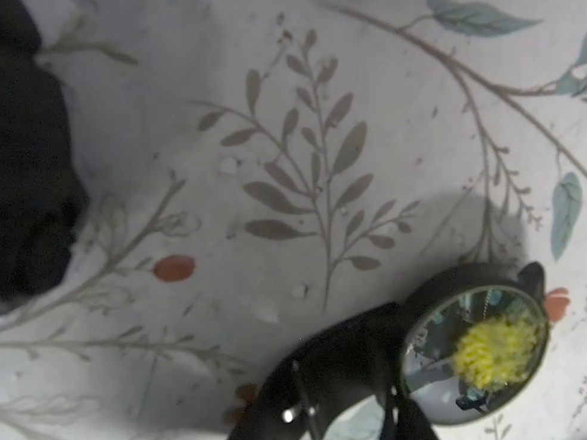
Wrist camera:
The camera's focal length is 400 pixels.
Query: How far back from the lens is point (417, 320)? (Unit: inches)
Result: About 3.6 inches.
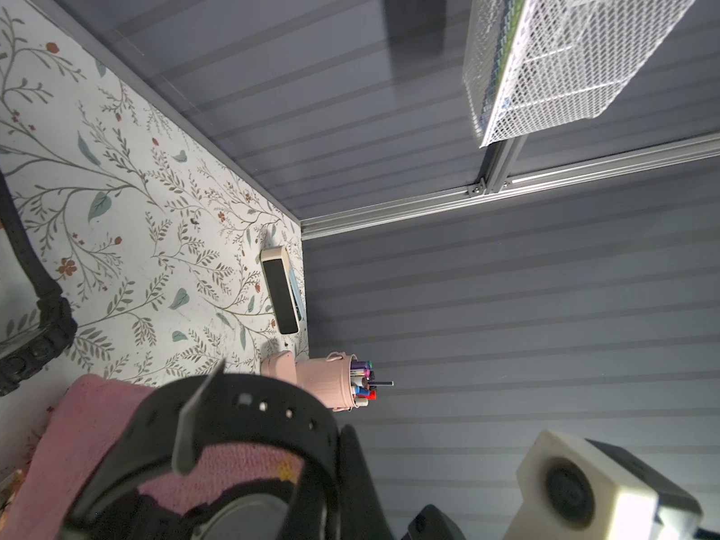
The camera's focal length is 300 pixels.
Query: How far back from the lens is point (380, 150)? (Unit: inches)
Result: About 21.3 inches.
